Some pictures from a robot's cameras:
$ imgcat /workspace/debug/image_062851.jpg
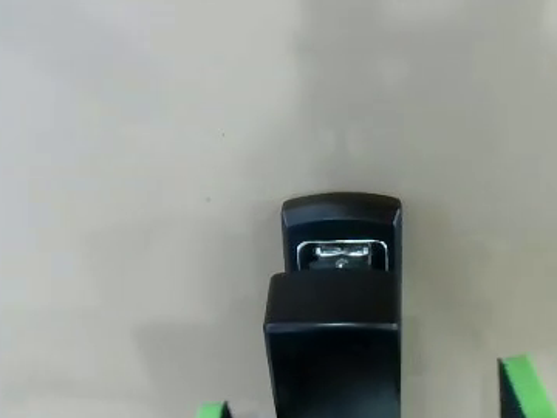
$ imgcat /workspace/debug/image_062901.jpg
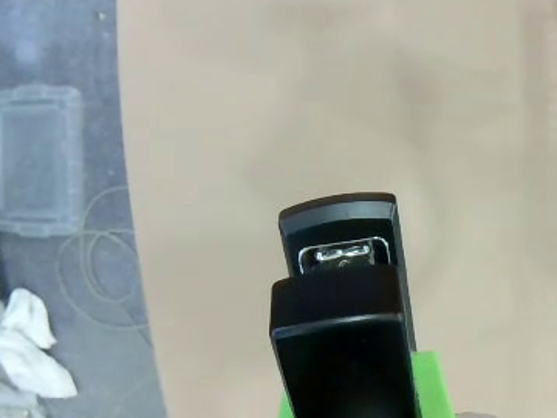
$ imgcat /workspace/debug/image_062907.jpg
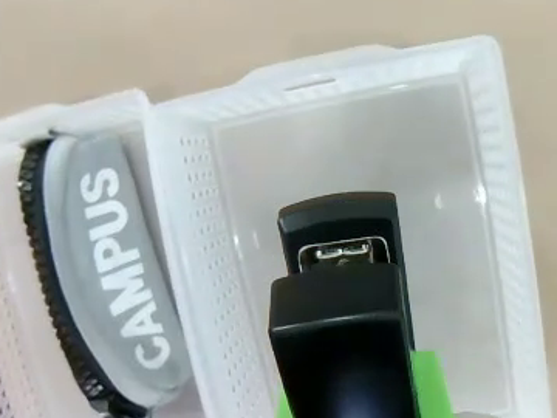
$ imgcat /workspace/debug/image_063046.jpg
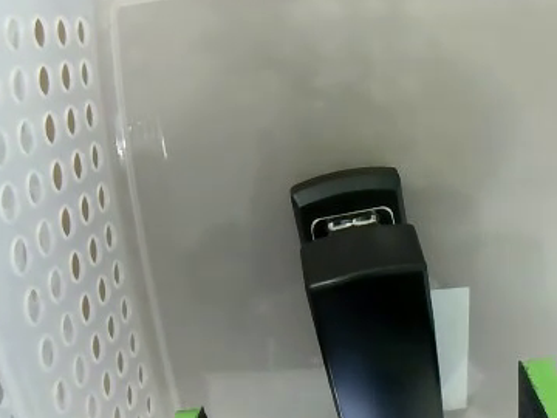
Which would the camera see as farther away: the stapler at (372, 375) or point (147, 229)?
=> point (147, 229)
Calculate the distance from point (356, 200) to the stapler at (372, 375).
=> ~5.1cm
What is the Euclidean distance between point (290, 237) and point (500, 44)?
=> ~9.1cm
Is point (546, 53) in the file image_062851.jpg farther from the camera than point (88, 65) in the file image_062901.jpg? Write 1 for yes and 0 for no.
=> 0
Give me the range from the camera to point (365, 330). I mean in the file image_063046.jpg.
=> ~13.4cm
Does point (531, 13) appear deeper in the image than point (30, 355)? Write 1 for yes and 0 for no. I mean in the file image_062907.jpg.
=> 0
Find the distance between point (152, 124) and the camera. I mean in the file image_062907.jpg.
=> ~35.4cm
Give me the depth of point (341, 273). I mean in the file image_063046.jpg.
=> ~12.9cm
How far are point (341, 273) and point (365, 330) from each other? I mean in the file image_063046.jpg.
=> ~1.7cm
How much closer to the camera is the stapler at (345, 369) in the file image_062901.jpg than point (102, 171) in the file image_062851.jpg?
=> 3.7cm
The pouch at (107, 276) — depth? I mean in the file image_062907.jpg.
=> ~40.8cm
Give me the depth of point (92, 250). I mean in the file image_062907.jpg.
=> ~40.0cm
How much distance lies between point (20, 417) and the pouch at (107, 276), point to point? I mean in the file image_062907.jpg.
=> ~18.0cm
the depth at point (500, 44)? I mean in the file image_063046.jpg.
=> ~16.3cm
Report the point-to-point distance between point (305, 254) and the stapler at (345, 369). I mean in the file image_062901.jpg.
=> ~4.0cm
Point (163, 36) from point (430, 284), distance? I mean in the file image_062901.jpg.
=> ~31.0cm
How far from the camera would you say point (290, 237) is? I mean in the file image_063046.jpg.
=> ~17.6cm
